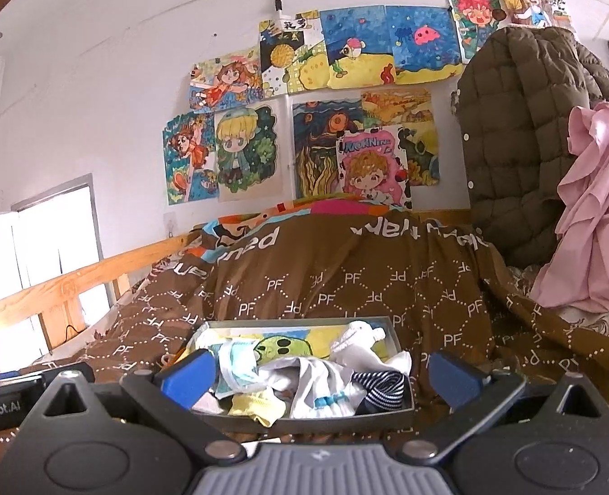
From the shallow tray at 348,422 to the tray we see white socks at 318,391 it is 6 cm.
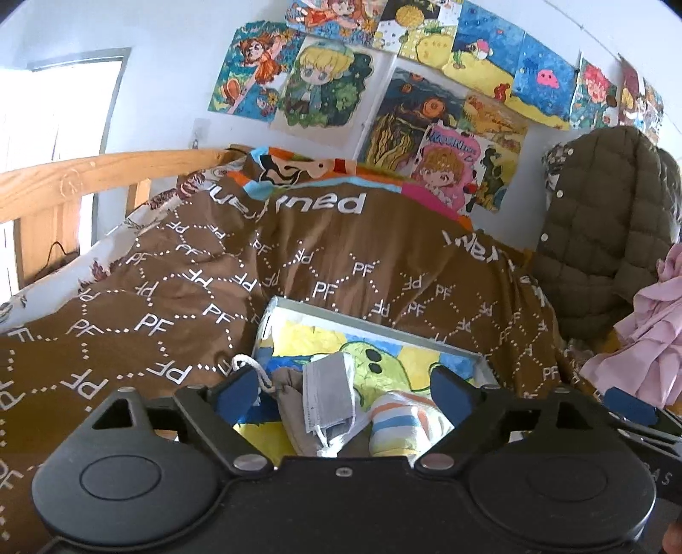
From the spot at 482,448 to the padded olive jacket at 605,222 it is 87 cm.
